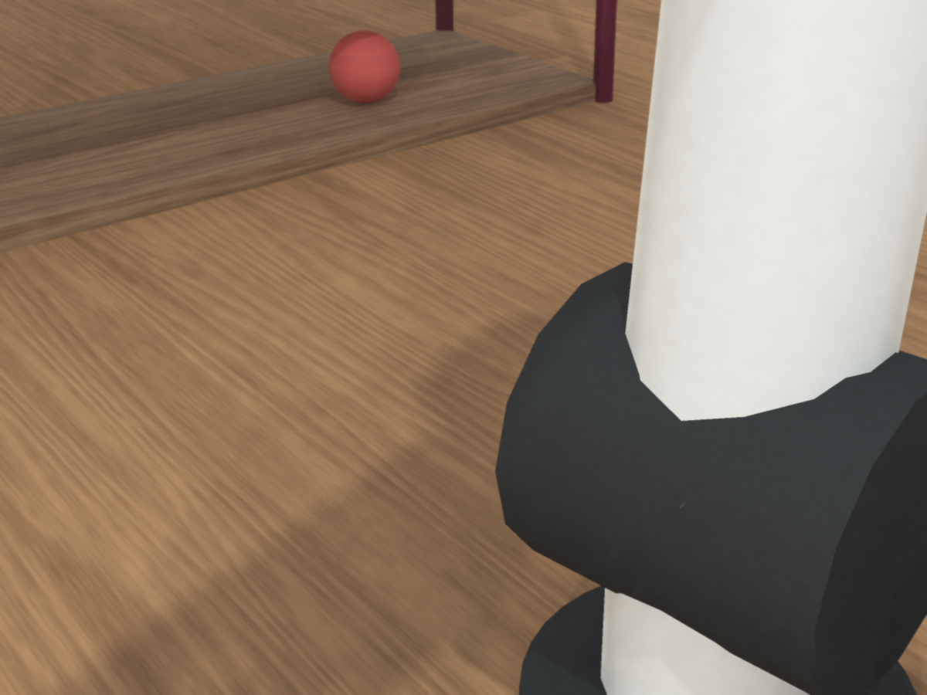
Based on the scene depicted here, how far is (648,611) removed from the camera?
1.323 ft

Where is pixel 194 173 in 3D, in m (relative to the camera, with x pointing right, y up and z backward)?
(-0.189, 0.122, -0.940)

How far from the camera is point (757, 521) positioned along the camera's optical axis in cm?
35.0

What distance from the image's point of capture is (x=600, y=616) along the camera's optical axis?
47.9 cm

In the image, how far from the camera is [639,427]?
37.6 centimetres

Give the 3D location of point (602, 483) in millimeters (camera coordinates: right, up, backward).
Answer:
(40, -39, -382)

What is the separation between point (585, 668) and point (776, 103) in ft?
0.703

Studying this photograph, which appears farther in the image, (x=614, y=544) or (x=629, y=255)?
(x=629, y=255)

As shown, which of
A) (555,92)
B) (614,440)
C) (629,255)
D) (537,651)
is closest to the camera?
(614,440)

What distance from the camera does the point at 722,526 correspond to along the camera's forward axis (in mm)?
357

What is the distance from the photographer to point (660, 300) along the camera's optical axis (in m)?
0.366

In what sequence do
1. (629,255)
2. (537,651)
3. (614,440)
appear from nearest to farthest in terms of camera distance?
(614,440), (537,651), (629,255)

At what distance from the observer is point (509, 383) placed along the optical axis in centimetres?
70.1

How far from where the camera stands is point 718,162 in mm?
339

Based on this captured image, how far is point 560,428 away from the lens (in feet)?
1.279

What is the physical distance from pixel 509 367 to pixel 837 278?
0.381 meters

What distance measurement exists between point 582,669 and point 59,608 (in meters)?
0.221

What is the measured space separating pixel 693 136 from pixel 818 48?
0.039 metres

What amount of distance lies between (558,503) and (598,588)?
11.0cm

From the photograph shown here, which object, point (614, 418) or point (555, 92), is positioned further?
point (555, 92)

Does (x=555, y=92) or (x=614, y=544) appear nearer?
(x=614, y=544)

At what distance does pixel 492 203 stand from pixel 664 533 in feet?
1.890

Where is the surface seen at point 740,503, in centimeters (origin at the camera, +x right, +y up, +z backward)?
(7.3, -4.1, -35.3)
